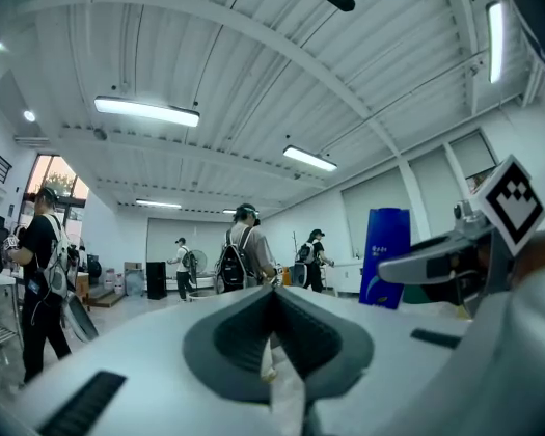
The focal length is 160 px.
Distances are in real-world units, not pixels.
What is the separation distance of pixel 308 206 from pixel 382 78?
3.675 meters

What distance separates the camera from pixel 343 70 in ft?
3.874

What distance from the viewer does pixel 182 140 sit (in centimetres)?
202.8

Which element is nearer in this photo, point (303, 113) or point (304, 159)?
point (303, 113)

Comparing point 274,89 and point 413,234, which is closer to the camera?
point 274,89

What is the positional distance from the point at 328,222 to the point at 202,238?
3.836 meters

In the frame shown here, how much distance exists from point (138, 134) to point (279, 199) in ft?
13.470

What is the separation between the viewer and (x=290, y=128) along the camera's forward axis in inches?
81.57

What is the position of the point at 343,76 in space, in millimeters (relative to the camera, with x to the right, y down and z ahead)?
(788, -1570, 1258)

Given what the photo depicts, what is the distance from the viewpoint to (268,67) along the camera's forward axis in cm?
118.2

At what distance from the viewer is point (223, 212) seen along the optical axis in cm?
479.2

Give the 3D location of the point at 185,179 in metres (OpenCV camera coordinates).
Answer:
(-1.932, -0.843, 3.136)

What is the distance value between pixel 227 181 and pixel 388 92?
3406mm

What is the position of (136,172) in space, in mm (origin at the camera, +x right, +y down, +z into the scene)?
(-2821, -893, 2562)

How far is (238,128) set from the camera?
78.00 inches

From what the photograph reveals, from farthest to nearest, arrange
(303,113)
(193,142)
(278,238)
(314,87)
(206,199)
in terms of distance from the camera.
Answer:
(278,238) → (206,199) → (193,142) → (303,113) → (314,87)

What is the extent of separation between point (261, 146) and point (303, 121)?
81.2cm

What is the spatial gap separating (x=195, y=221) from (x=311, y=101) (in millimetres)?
4611

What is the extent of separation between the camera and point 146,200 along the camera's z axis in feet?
10.980

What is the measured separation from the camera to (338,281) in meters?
3.164

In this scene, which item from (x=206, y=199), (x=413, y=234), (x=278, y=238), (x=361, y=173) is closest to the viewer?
(x=413, y=234)

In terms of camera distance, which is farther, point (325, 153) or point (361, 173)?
point (361, 173)

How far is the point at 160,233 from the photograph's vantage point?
4.160 metres
